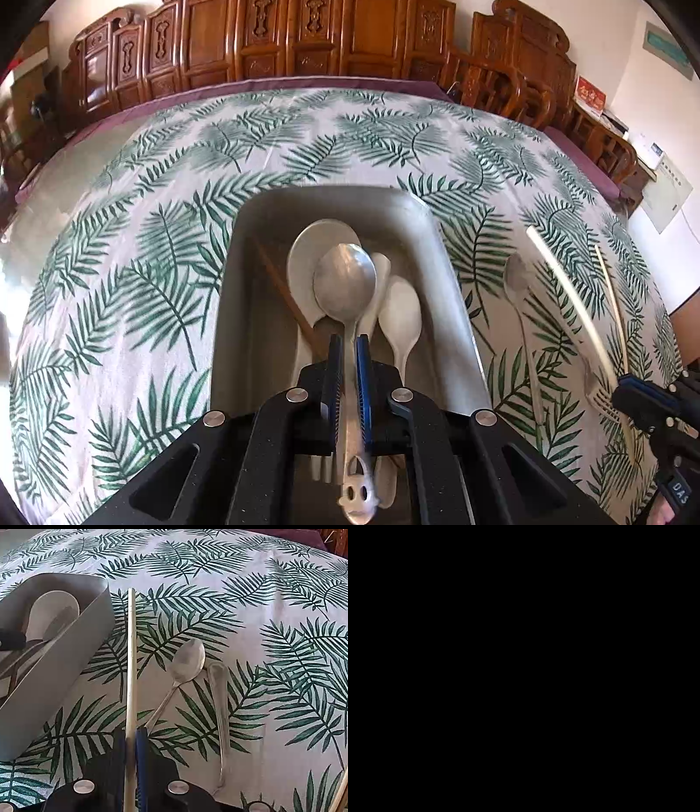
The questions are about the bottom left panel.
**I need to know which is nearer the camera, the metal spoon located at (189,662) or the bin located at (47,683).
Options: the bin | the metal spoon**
the bin

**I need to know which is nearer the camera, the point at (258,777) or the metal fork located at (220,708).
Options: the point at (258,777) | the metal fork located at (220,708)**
the point at (258,777)

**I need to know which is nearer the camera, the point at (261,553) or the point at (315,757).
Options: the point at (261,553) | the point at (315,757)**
the point at (315,757)

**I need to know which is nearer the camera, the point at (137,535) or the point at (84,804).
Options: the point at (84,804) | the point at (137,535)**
the point at (84,804)

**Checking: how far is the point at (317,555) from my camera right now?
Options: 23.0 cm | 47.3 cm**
47.3 cm

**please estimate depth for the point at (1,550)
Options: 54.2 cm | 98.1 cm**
54.2 cm

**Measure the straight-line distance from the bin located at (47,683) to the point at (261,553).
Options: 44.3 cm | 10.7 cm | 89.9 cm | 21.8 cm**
44.3 cm

